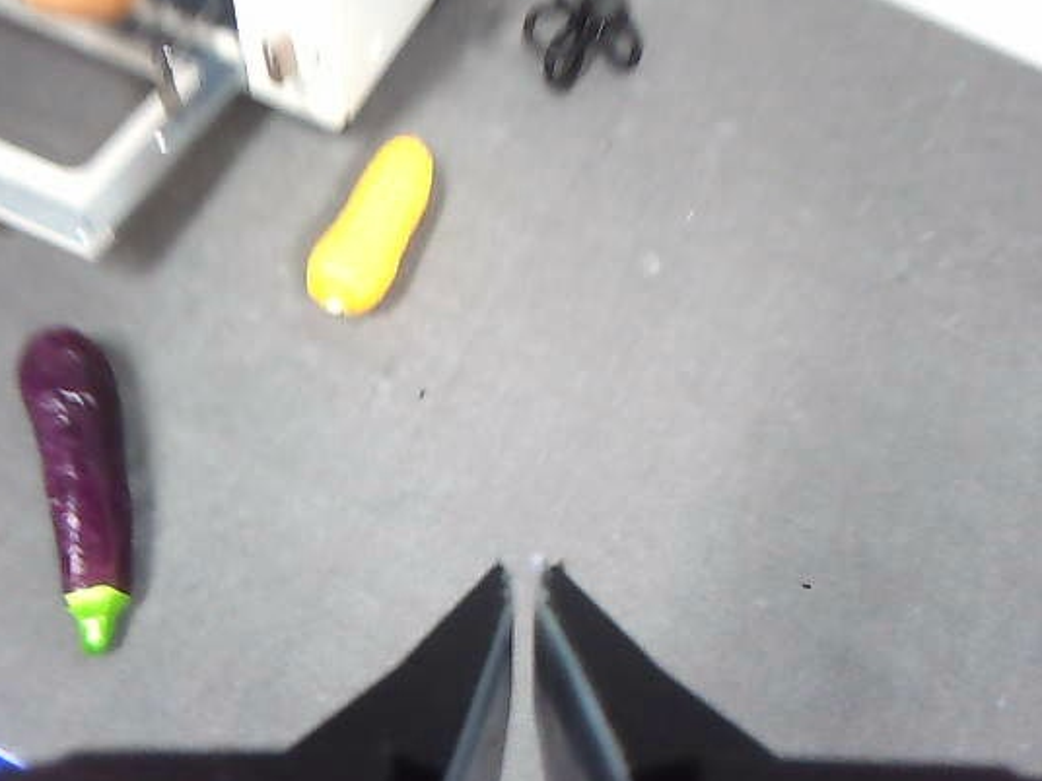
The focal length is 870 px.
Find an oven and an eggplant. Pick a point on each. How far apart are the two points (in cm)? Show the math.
Oven: at (335, 20), depth ~ 47.5 cm
Eggplant: at (78, 480), depth ~ 42.3 cm
Difference across the image ~ 26.9 cm
Depth difference = 47.5 - 42.3 = 5.2 cm
Total distance = sqrt(difference across the image**2 + depth difference**2) = sqrt(26.9**2 + 5.2**2) = 27.4 cm
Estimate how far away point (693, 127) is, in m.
0.644
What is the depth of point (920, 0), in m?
0.741
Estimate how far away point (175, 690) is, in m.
0.423
